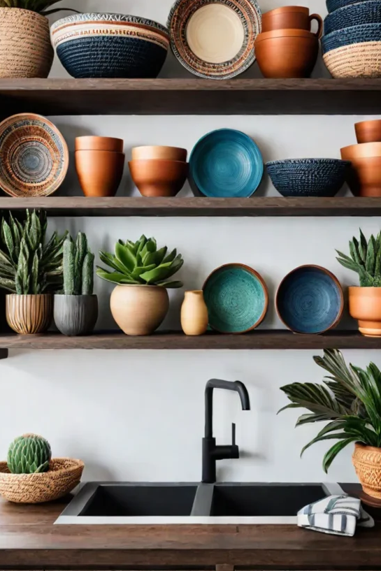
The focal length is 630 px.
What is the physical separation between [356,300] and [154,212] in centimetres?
68

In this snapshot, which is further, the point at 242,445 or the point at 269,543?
the point at 242,445

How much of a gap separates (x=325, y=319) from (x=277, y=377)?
0.83 ft

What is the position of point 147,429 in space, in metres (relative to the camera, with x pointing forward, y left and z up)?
(2.10, 0.14, -0.48)

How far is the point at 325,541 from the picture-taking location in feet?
5.33

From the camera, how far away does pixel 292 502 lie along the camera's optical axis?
80.2 inches

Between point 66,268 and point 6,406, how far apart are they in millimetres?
562

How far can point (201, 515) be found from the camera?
1794 mm

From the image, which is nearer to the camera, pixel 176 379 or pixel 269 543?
pixel 269 543

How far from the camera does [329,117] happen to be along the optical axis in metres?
2.08

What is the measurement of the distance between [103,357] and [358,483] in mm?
929

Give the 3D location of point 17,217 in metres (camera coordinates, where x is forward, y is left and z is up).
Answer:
(2.03, 0.56, 0.22)

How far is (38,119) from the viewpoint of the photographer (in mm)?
1957

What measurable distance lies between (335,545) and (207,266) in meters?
0.92

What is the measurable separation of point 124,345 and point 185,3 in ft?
3.61

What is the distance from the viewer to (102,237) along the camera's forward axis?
82.7 inches

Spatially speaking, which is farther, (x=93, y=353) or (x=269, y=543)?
(x=93, y=353)

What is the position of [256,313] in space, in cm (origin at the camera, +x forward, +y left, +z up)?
(204, -21, -9)

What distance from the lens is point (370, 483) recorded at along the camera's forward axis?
5.98 feet

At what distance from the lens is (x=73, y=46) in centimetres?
181

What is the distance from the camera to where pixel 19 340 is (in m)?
1.84
